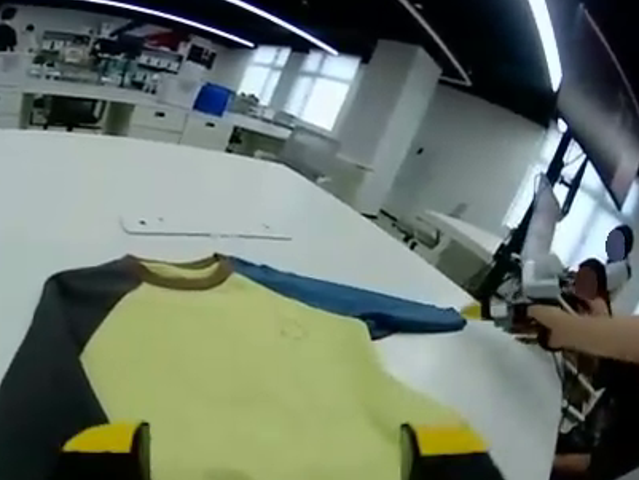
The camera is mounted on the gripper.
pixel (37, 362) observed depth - 0.17m
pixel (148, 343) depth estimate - 0.24m
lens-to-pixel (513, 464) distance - 0.29m
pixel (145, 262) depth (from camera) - 0.33m
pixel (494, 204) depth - 4.64m
